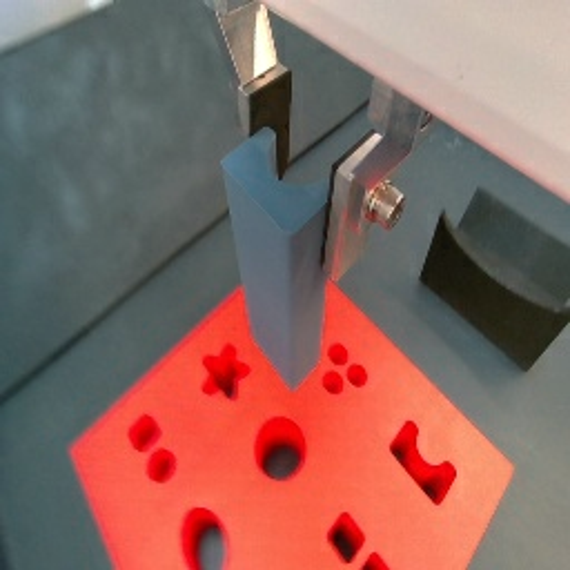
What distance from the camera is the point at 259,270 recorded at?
0.149 meters

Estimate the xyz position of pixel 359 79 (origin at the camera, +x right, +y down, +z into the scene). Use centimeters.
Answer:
(12.3, -23.7, 52.5)

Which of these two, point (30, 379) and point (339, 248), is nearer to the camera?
point (339, 248)

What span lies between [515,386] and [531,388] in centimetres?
1.3

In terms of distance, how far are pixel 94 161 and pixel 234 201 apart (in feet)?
0.975

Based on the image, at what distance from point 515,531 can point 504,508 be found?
1.2 centimetres

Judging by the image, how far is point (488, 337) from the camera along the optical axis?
343 mm

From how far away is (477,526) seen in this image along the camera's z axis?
22.6 cm

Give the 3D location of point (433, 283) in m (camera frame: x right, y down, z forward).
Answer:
(0.165, -0.003, 0.371)

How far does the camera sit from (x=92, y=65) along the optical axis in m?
0.363

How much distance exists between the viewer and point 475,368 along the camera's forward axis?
0.331m

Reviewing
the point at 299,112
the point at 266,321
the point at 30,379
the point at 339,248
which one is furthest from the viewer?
the point at 299,112

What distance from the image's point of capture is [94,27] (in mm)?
363

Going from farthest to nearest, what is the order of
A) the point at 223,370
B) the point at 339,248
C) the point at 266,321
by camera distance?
the point at 223,370, the point at 266,321, the point at 339,248

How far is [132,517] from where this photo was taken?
0.236m

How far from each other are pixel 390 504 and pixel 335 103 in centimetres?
41.3

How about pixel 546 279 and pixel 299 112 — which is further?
pixel 299 112

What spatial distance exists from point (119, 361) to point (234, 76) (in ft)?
0.942

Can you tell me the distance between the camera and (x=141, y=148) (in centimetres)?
38.6

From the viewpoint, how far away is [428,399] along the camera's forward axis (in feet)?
0.875

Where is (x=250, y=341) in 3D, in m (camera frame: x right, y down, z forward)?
(-0.024, 0.035, 0.297)

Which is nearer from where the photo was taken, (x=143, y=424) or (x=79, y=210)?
(x=143, y=424)

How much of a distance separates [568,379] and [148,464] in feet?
1.224
